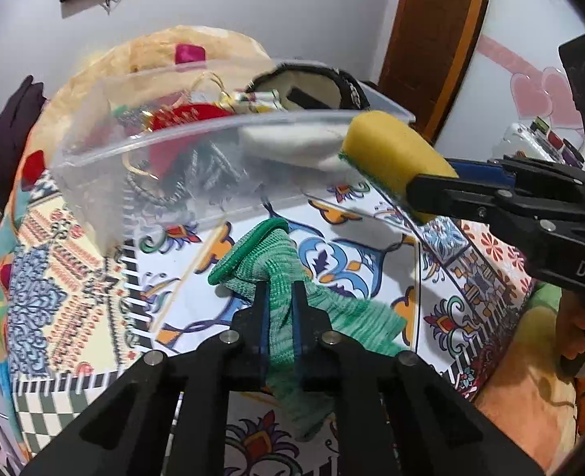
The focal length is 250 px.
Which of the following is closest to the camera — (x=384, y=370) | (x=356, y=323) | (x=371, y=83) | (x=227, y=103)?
(x=384, y=370)

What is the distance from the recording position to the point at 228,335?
3.05 inches

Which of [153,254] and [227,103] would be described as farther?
[227,103]

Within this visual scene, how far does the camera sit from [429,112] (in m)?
1.546

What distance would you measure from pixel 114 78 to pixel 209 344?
24.8 cm

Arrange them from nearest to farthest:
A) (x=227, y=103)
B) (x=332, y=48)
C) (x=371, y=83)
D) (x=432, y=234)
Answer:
(x=227, y=103) → (x=432, y=234) → (x=332, y=48) → (x=371, y=83)

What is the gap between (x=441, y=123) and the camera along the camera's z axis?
100.1 centimetres

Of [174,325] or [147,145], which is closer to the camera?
[147,145]

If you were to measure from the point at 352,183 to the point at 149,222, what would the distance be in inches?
6.53

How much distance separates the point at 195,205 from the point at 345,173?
12.1cm

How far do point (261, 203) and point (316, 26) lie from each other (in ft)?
5.879

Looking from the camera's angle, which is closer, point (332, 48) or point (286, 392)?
point (286, 392)

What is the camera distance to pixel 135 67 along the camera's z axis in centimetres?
39.2

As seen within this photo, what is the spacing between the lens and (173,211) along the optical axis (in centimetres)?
14.4

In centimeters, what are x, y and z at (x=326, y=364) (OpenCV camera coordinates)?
(1.1, 4.0, 7.0)

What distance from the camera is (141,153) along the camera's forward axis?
0.100 m

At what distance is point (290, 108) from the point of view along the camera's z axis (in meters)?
0.172

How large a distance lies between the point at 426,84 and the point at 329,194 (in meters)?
1.973

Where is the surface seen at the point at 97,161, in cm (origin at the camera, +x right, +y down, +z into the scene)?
(-9.3, -3.6, 8.8)

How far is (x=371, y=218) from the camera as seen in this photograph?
0.631ft

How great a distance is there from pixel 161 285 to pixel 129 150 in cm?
7.9

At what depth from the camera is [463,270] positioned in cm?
17.5

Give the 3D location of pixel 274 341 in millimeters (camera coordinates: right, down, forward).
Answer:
(-7, 44, 99)
